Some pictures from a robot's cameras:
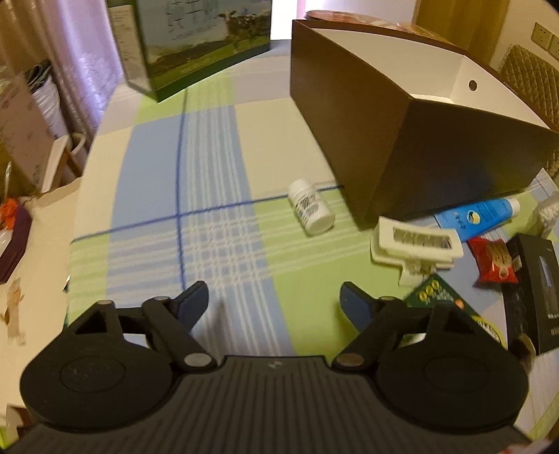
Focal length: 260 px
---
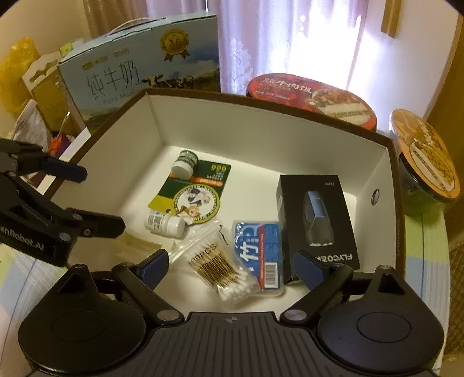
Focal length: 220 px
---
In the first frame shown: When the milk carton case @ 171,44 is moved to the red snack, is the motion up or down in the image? down
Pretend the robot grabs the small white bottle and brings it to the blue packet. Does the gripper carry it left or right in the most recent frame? right
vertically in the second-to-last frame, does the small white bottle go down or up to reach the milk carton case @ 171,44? up
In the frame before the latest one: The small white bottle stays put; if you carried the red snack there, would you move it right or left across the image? left
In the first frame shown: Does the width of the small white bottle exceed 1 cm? yes
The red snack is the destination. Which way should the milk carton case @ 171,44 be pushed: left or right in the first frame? right
